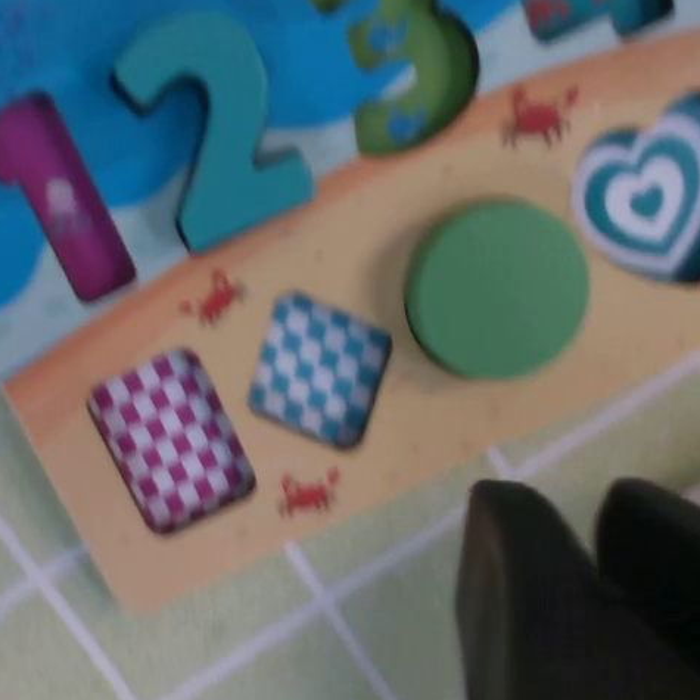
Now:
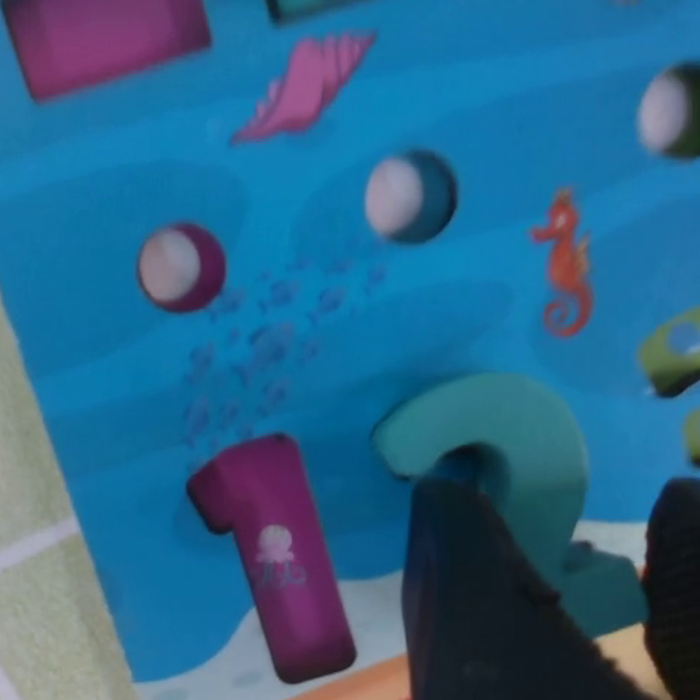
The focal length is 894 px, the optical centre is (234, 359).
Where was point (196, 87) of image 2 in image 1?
out of view
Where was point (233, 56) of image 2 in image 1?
out of view
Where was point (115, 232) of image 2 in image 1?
out of view
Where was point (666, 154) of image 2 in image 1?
out of view
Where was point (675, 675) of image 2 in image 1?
on the gripper
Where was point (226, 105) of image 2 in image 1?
out of view
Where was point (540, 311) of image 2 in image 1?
out of view
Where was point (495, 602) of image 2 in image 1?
on the gripper
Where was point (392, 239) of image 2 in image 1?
out of view
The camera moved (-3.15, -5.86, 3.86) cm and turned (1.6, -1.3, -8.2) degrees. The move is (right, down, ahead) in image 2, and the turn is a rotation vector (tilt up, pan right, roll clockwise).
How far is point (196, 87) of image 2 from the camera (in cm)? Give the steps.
Match in image 1: out of view, so can't triangulate
Depth ~ 12.6 cm
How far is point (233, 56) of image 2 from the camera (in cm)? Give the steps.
Match in image 1: out of view, so can't triangulate
Depth ~ 12.5 cm
